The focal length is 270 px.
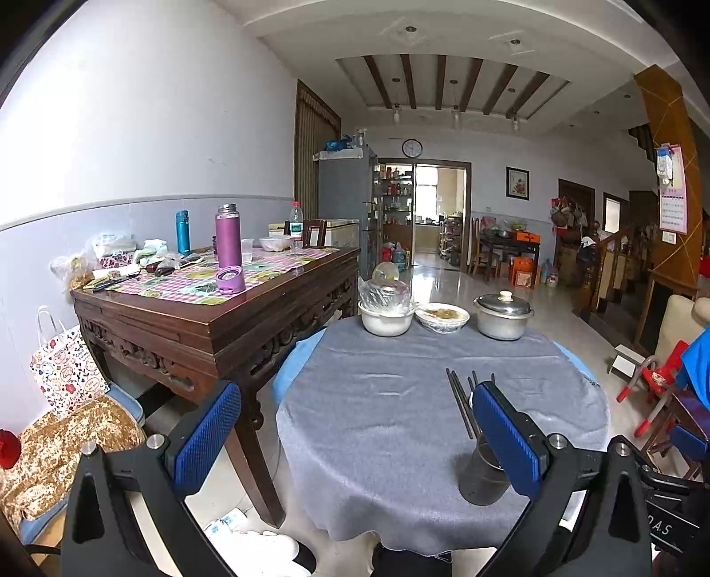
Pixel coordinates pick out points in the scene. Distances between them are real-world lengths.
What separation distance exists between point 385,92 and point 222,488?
440.6 cm

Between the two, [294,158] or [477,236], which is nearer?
[294,158]

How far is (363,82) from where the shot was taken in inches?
106.81

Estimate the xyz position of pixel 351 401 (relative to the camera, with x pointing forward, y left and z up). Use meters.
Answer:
(0.540, 0.006, -0.200)

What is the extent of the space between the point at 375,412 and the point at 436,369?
229mm

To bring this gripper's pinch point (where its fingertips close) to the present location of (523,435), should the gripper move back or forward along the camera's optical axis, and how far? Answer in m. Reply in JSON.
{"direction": "back", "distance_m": 0.057}

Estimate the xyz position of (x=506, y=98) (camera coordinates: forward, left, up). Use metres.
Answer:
(2.529, -2.116, 2.881)

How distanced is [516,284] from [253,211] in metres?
3.990

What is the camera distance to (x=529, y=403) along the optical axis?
493 mm

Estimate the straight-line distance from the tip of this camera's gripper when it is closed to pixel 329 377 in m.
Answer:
0.514

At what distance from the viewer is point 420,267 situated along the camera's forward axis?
191.21 inches

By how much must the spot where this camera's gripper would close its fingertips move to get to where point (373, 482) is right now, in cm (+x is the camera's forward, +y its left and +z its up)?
(21.9, -2.9, -23.4)

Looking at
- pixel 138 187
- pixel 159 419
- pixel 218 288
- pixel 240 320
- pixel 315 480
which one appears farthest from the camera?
pixel 159 419

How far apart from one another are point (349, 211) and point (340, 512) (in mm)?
3221

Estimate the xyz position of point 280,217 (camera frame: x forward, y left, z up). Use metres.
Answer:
(2.494, 0.724, 0.846)

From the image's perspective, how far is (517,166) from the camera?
3.906m

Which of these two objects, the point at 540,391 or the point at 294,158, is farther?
the point at 294,158

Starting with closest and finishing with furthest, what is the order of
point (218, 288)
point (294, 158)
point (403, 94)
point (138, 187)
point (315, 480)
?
point (315, 480) → point (218, 288) → point (138, 187) → point (294, 158) → point (403, 94)

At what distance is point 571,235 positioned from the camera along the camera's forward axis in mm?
3923

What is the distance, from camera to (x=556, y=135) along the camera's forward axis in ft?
11.010

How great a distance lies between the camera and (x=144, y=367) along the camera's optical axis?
55.7 centimetres

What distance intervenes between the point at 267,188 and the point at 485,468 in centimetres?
249.1

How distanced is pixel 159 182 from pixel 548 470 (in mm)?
1697

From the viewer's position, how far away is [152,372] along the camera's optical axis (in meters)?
0.548

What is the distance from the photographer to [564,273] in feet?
12.848

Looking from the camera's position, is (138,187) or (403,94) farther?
(403,94)

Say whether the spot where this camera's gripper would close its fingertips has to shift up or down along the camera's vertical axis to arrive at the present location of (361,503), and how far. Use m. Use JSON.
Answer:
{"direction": "down", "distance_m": 0.263}
